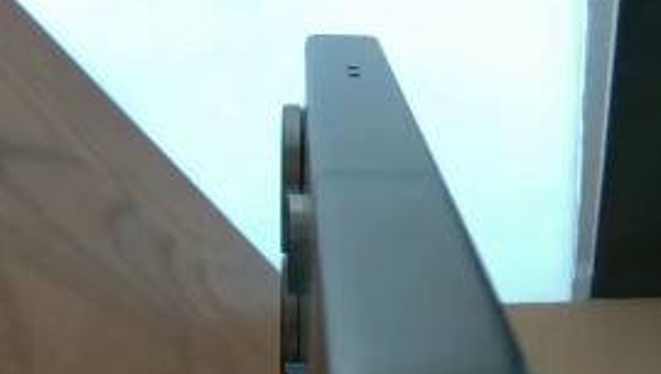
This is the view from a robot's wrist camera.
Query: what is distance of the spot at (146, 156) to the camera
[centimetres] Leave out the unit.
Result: 69.5
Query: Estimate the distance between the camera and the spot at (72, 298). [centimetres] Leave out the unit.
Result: 56.9
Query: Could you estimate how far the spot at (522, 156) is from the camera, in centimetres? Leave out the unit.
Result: 70.4
